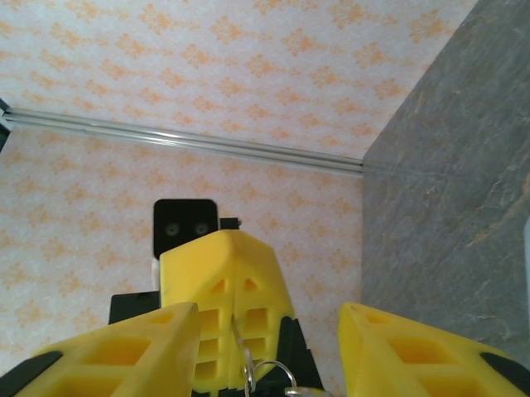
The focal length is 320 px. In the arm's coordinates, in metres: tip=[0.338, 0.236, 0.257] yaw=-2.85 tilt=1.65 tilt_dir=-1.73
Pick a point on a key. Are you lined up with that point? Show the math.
Key: pixel (238, 335)
Spot straight below the gripper: right of the picture
Offset right in the picture ≈ -0.018 m
Offset up in the picture ≈ 0.025 m
Picture right, in the arm's axes = (cos(yaw), sin(yaw)) = (cos(-2.85), sin(-2.85)) = (-0.958, -0.287)
Picture up, in the arm's axes = (-sin(yaw), cos(yaw)) = (0.287, -0.958)
Move = offset right × picture right + offset up × picture up = -0.018 × (-0.958, -0.287) + 0.025 × (0.287, -0.958) = (0.024, -0.019) m
Goal = tip + move = (0.338, 0.236) + (0.024, -0.019) = (0.362, 0.217) m
Length of the move = √(0.024² + (-0.019)²) = 0.031 m
Lined up (within 0.02 m)? 0.031 ≥ 0.02, so no
